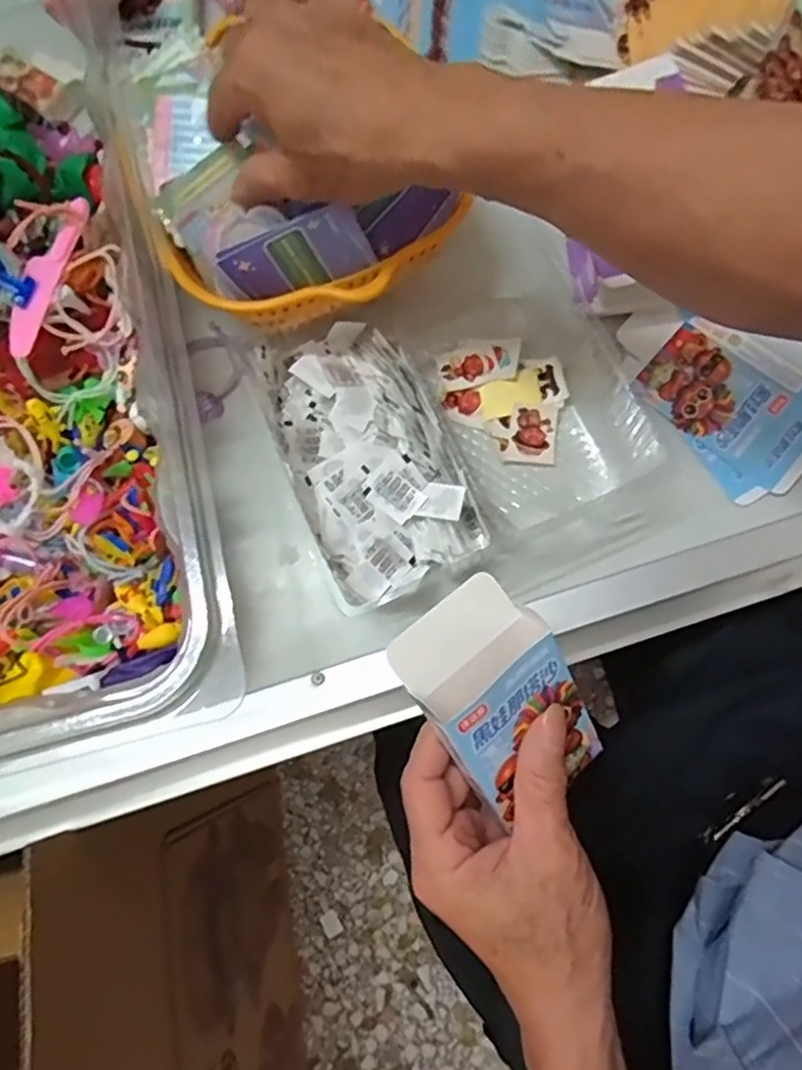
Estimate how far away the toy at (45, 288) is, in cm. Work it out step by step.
Edges: (77, 198), (10, 353)
Actual span ≈ 9.5 cm
Apparent span = sqrt((77 - 10)^2 + (353 - 198)^2) = 169 px
Focal length ≈ 660 px
Distance = focal length * actual span / apparent span = 660 * 9.5 / 169 = 37.1 cm
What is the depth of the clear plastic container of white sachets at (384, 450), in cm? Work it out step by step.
Edges: (310, 341), (415, 589)
Actual span ≈ 16.5 cm
Apparent span = sqrt((415 - 310)^2 + (589 - 341)^2) = 269 px
Distance = focal length * actual span / apparent span = 660 * 16.5 / 269 = 40.5 cm
